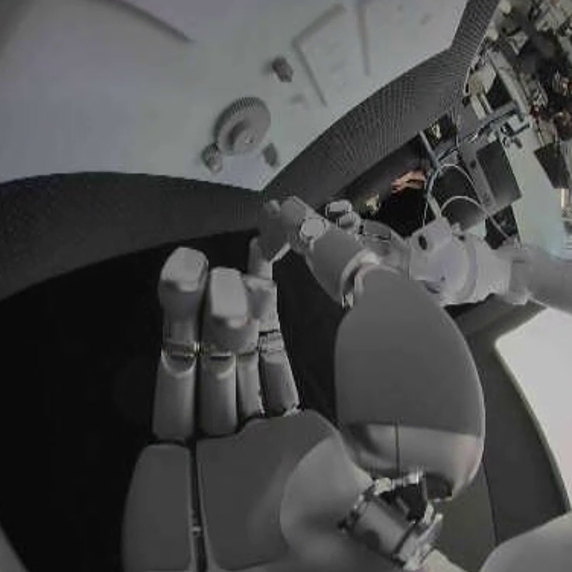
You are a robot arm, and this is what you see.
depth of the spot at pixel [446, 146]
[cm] 84.7 centimetres.
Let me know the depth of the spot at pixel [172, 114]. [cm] 13.3 centimetres.
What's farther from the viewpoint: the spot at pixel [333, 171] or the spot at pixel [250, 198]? The spot at pixel [333, 171].
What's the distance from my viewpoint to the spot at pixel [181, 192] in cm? 23.9 centimetres.
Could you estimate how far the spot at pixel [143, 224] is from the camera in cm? 23.3 centimetres.
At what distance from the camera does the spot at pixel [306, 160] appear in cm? 36.2 centimetres.
